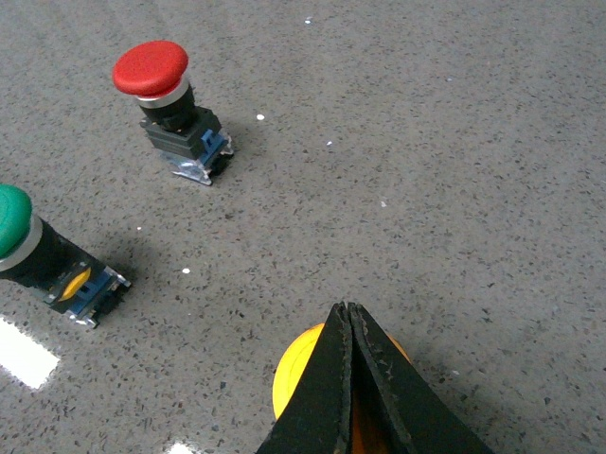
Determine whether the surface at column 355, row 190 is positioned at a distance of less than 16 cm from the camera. no
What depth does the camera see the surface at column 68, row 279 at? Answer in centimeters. Somewhere near 17.0 cm.
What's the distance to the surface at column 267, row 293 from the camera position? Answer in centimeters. 19.1 cm or so.
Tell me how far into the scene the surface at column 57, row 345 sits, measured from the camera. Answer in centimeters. That's 19.5 cm.
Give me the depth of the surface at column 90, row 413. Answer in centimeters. Estimated at 17.5 cm.
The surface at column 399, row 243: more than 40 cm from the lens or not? no
